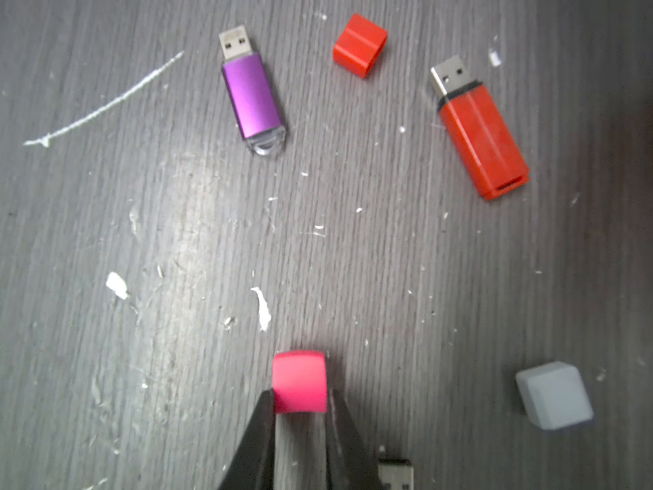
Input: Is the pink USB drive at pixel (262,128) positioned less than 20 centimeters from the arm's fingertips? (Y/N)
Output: Y.
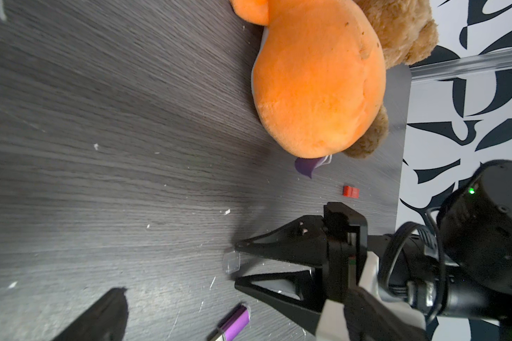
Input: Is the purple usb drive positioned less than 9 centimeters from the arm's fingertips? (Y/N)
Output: N.
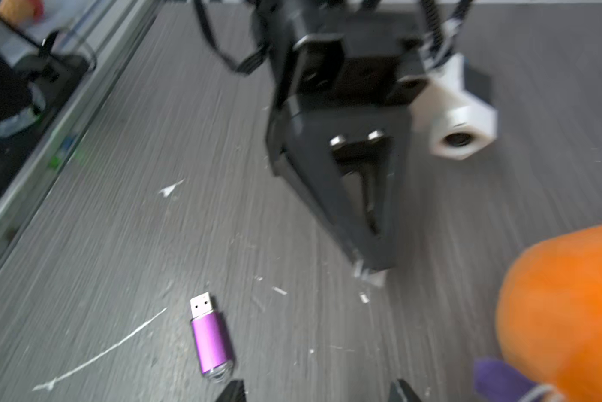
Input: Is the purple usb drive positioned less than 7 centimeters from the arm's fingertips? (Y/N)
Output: N.
